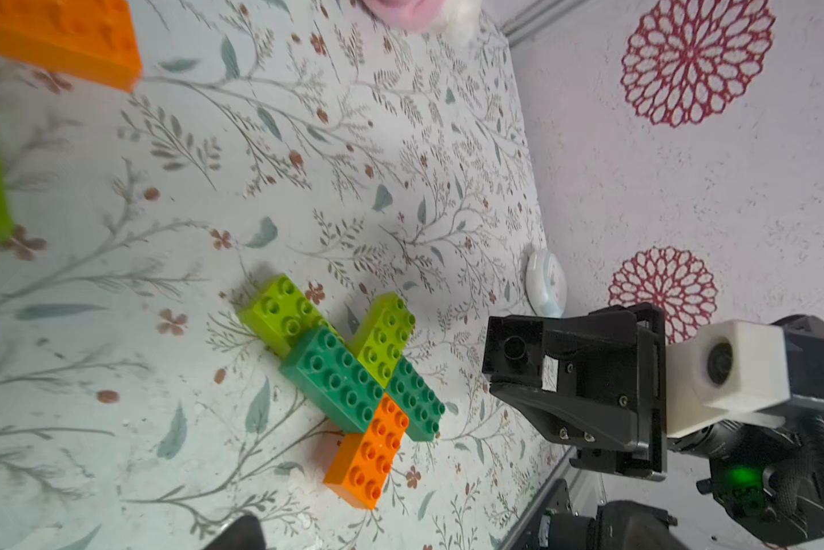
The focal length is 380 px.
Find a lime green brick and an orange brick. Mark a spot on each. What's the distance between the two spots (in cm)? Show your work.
Lime green brick: pixel (387, 325), depth ~ 28.5 cm
Orange brick: pixel (360, 468), depth ~ 24.5 cm
Offset in the image plane ~ 8.5 cm
Depth offset = 28.5 - 24.5 = 4.0 cm
Total distance = sqrt(offset in the image plane**2 + depth offset**2) = sqrt(8.5**2 + 4.0**2) = 9.4 cm
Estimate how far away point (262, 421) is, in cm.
23.4
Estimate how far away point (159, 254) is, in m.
0.204
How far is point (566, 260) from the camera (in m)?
0.770
